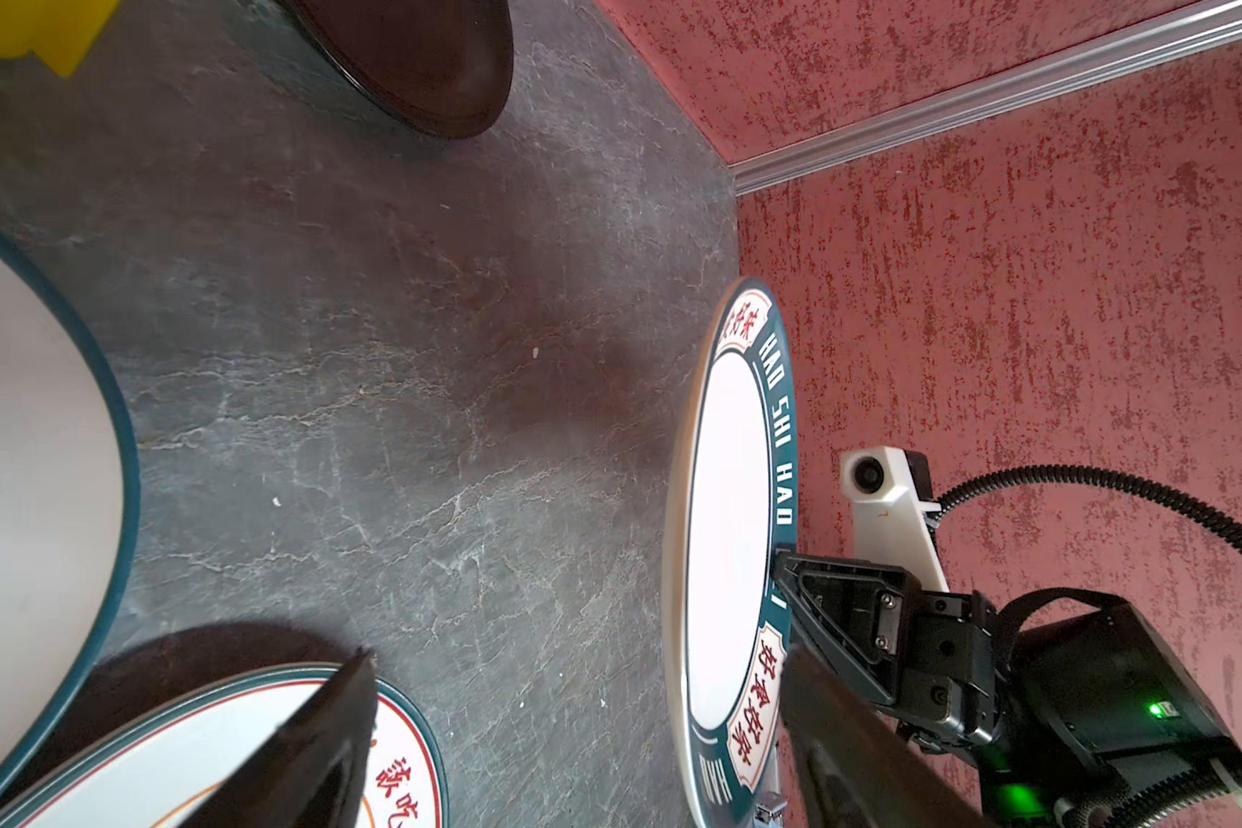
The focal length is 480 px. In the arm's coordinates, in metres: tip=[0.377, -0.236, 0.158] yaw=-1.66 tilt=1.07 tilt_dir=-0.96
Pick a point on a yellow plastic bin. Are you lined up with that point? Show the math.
Yellow plastic bin: at (6, 16)
Spot straight below the gripper: (248, 584)
Error right in the picture: about -0.076 m
Error up in the picture: about 0.141 m
Picture right, in the arm's axes = (cos(yaw), sin(yaw)) = (cos(-1.66), sin(-1.66)) = (-0.089, -0.996)
Picture up, in the arm's axes = (-sin(yaw), cos(yaw)) = (0.996, -0.089)
Move = error right * picture right + error up * picture up = -0.076 * (-0.089, -0.996) + 0.141 * (0.996, -0.089) = (0.147, 0.063) m
Target = tip + move = (0.377, -0.236) + (0.147, 0.063) = (0.524, -0.173) m
Distance to move = sqrt(0.147^2 + 0.063^2) = 0.160 m
Lined up (within 0.02 m)? 0.160 >= 0.02, so no
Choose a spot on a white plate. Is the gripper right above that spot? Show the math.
White plate: at (6, 364)
Spot straight below the gripper: (248, 584)
Error right in the picture: about -0.066 m
Error up in the picture: about 0.064 m
Picture right, in the arm's axes = (cos(yaw), sin(yaw)) = (cos(-1.66), sin(-1.66)) = (-0.089, -0.996)
Picture up, in the arm's axes = (-sin(yaw), cos(yaw)) = (0.996, -0.089)
Move = error right * picture right + error up * picture up = -0.066 * (-0.089, -0.996) + 0.064 * (0.996, -0.089) = (0.070, 0.060) m
Target = tip + move = (0.377, -0.236) + (0.070, 0.060) = (0.447, -0.176) m
Distance to move = sqrt(0.070^2 + 0.060^2) = 0.092 m
Lined up (within 0.02 m)? 0.092 >= 0.02, so no
